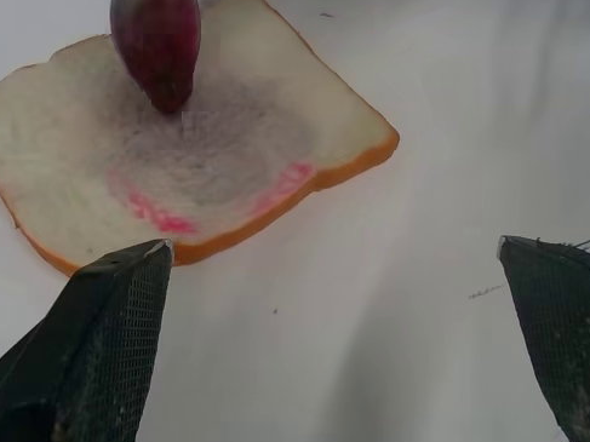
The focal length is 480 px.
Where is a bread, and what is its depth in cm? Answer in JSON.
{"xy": [97, 174], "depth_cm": 15.6}
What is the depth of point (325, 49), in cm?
22.1
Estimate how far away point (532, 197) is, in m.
0.20
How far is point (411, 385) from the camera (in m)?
0.15
